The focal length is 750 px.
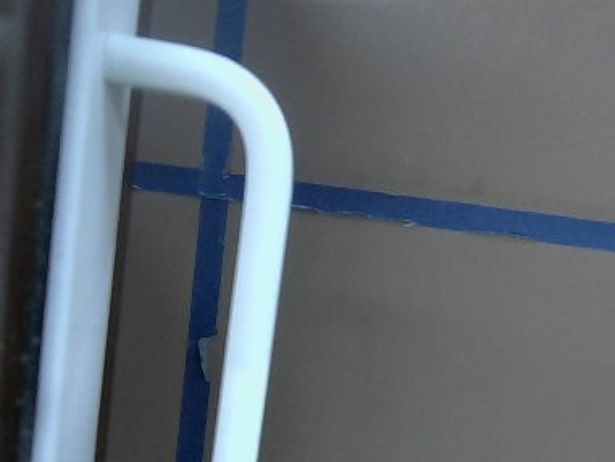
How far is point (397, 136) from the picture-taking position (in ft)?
0.851

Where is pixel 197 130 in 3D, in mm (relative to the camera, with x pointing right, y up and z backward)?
(-38, 35, -268)

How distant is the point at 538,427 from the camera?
0.852 feet

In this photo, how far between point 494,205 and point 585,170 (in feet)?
0.109

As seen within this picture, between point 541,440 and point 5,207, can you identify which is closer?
point 5,207

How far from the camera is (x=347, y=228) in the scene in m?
0.264

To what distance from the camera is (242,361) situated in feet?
0.444

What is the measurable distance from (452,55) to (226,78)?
0.465ft

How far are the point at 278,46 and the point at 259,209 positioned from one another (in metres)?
0.142

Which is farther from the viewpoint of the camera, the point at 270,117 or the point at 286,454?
the point at 286,454

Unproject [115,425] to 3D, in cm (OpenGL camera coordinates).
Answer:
(-7.1, -7.2, -27.9)

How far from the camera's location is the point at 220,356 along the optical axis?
0.895 feet

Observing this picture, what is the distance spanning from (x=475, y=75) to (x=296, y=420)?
13.8 cm

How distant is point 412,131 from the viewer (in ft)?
0.849

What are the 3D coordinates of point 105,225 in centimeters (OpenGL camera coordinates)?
(-3.6, 0.1, -13.9)

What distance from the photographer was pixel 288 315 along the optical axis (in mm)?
269

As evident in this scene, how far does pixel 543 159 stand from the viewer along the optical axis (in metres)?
0.254

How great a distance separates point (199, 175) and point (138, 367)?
7.4 cm

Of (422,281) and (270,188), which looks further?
(422,281)

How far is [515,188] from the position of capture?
0.255 metres

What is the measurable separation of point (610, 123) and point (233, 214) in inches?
5.31
